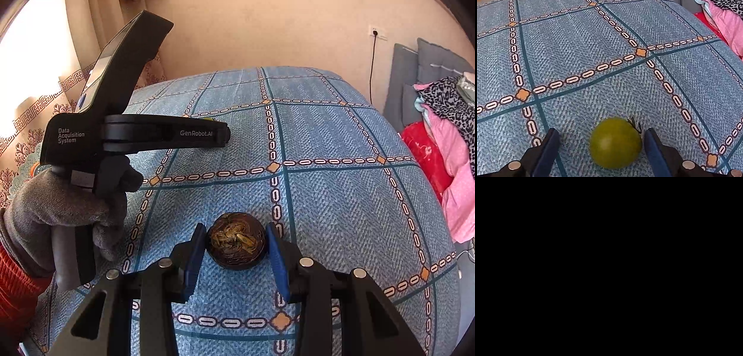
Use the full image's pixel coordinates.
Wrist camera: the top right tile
what is distance of the blue patterned cloth located at (574, 39) to the camera
Answer in a sentence. Answer: In camera coordinates, the blue patterned cloth located at (574, 39) has a depth of 0.191 m.
The green fruit located at (615, 143): how wide? Answer in a sentence. Answer: The width of the green fruit located at (615, 143) is 0.034 m.
Please give distance of the blue patterned cloth located at (574, 39) from the green fruit located at (615, 143). Answer in a sentence. Answer: Measured in 3D, the distance from the blue patterned cloth located at (574, 39) to the green fruit located at (615, 143) is 0.133 m.
